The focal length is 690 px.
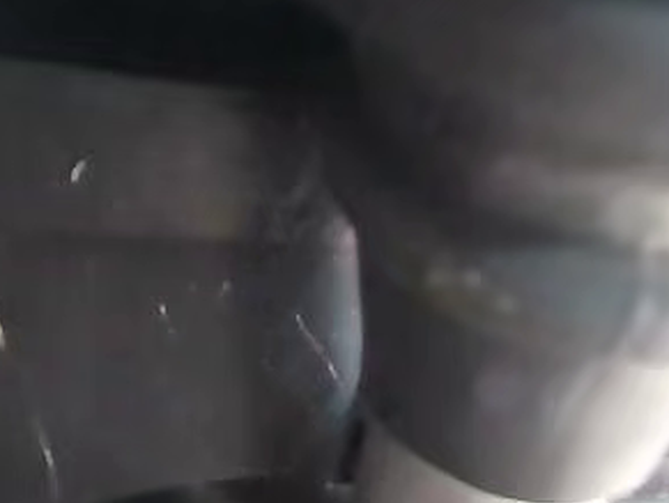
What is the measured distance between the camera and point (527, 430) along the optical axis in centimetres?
7.5

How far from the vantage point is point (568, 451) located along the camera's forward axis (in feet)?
0.249

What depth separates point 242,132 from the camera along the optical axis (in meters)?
0.114

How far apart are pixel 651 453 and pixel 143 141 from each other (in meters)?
0.084

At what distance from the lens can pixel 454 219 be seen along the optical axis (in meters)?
0.068

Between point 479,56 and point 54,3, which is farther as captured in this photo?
point 54,3

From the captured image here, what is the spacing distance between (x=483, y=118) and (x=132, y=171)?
0.214ft

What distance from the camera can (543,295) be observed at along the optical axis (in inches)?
2.61

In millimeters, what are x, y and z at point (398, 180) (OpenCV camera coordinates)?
(6, -7, 71)

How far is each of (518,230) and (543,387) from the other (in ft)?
0.055

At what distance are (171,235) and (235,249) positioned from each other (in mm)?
11

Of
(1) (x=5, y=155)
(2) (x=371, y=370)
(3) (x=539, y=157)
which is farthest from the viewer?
(1) (x=5, y=155)

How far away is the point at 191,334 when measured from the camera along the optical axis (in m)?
0.109

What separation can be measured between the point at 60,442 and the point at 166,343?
2.3 centimetres

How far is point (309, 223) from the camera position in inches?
4.55

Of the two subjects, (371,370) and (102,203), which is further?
(102,203)

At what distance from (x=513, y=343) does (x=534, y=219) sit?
0.041 feet

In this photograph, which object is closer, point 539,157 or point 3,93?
point 539,157

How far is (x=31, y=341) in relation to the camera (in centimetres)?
10.4

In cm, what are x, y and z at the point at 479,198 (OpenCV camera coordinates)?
(1.3, -0.5, 6.6)

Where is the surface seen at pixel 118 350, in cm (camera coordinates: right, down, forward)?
(-3.5, 1.6, 10.7)

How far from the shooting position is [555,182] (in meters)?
0.063

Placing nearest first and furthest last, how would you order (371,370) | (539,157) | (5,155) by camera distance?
(539,157) < (371,370) < (5,155)
